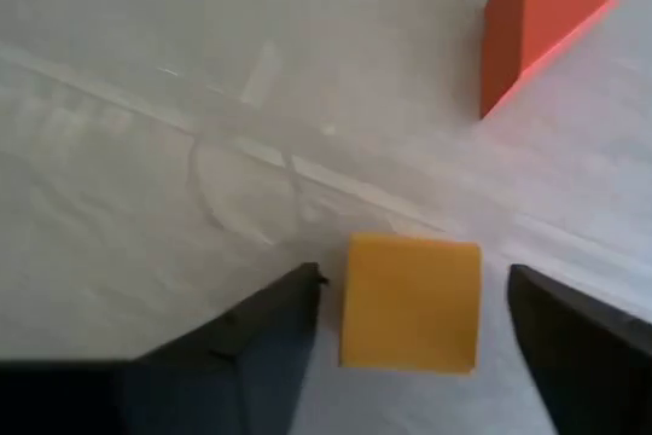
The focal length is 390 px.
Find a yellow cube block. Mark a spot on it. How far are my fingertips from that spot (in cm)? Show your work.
Where the fingertips would meet: at (414, 282), depth ≈ 10.9 cm
Yellow cube block: at (412, 301), depth ≈ 8.8 cm
Ahead = object depth − fingertip depth = 8.8 − 10.9 = -2.1 cm
Right of the fingertips ≈ -0.3 cm
Down from the fingertips ≈ 0.1 cm
Distance = √(ahead² + right² + down²) = √((-2.1)² + (-0.3)² + 0.1²) = 2.1 cm
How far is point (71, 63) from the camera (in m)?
0.122
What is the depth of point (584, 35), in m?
0.141
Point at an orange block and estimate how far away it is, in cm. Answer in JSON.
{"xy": [536, 44], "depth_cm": 9.7}
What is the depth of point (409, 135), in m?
0.131
